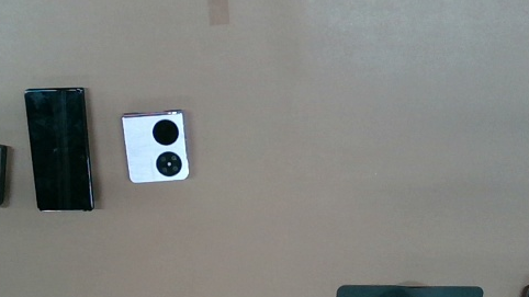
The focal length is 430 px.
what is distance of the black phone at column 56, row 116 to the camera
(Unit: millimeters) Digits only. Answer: 518
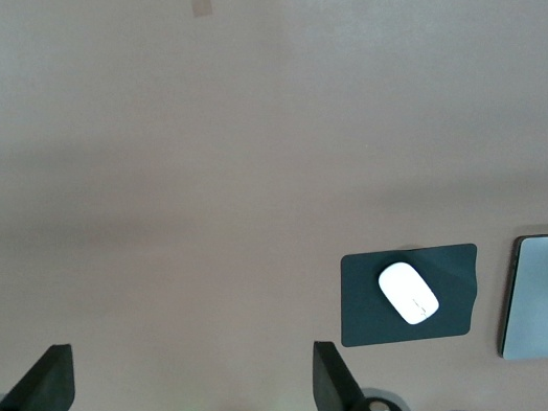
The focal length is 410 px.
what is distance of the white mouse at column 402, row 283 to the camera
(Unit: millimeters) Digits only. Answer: 589
